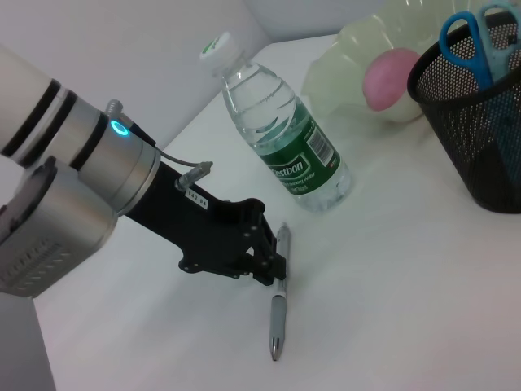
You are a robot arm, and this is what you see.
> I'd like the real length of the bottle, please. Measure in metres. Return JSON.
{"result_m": 0.179}
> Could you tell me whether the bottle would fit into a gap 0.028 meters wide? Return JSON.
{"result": false}
